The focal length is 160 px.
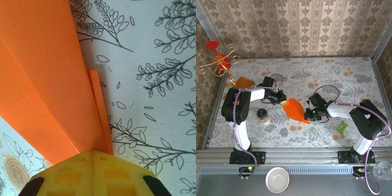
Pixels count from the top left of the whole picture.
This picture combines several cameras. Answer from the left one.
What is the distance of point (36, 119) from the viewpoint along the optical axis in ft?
0.34

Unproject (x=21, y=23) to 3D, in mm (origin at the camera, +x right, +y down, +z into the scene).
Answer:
(-39, -38, 80)

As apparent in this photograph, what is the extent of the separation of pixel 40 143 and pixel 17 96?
0.119ft

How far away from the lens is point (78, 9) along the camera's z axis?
0.07 meters

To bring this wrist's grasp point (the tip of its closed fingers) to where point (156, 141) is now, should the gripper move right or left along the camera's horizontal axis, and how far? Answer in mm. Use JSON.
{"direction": "right", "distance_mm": 29}

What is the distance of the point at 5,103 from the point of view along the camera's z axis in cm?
11.5

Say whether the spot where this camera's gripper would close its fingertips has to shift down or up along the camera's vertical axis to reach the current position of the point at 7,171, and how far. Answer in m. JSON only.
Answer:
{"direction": "down", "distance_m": 0.039}

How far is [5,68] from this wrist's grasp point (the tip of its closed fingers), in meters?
0.08

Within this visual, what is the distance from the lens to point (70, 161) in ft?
0.25

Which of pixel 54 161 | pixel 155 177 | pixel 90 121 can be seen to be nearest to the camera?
pixel 155 177

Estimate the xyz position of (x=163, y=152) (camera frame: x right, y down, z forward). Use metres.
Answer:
(0.030, 0.024, 0.073)

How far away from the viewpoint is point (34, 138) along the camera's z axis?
0.368 feet

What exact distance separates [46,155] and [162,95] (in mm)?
89

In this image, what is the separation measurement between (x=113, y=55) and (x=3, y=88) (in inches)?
3.36

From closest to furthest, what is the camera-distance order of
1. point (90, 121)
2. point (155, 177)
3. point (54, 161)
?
point (155, 177), point (90, 121), point (54, 161)

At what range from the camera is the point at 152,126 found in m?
0.07

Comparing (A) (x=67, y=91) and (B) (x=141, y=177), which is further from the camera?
(A) (x=67, y=91)

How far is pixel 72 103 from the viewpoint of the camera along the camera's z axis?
84 millimetres

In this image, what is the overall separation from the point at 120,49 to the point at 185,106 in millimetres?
36

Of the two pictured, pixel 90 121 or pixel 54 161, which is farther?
pixel 54 161

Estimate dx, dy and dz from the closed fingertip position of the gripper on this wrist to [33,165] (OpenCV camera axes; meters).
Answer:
(-0.051, 0.021, 0.036)

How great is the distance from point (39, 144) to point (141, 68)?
0.284ft

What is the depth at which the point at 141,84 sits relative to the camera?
0.229 ft

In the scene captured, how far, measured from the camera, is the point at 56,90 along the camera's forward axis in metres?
0.09

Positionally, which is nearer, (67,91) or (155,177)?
(155,177)

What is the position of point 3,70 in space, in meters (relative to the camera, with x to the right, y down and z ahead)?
(-0.065, -0.019, 0.105)

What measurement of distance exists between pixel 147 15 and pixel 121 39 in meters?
0.01
